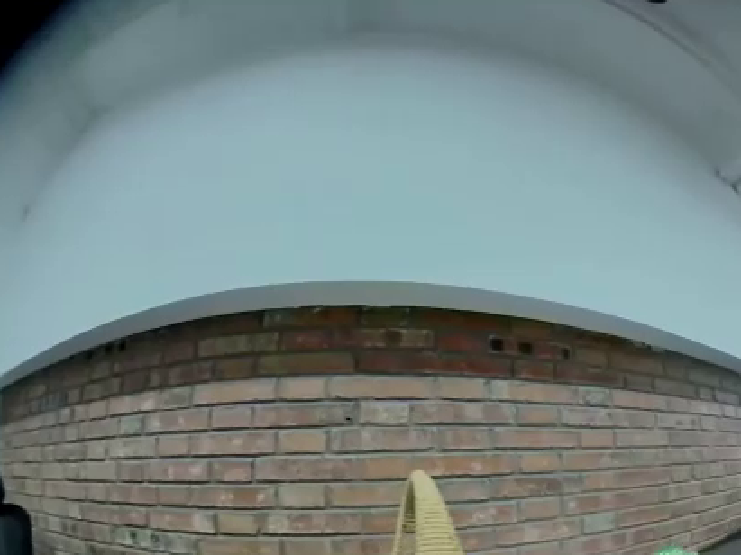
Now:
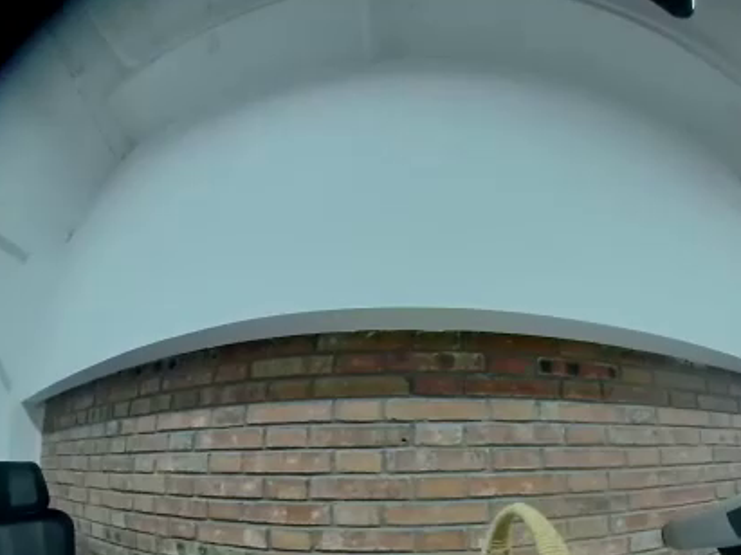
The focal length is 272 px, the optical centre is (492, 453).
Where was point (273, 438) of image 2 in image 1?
[218, 419]
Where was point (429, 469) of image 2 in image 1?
[375, 449]
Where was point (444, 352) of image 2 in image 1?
[391, 328]
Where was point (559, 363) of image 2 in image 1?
[511, 341]
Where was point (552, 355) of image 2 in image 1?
[504, 334]
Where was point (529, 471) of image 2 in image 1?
[478, 451]
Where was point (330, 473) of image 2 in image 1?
[275, 453]
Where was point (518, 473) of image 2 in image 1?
[466, 452]
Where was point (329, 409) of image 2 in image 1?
[273, 388]
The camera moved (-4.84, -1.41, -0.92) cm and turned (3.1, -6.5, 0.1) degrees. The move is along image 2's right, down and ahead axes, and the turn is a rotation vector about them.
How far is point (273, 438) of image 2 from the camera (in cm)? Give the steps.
Match in image 1: (218, 419)
Lens distortion: too large to triangulate
Depth by eye ≈ 54.1 cm
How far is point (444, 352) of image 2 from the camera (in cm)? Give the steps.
Match in image 1: (391, 328)
Lens distortion: too large to triangulate
Depth by eye ≈ 62.3 cm
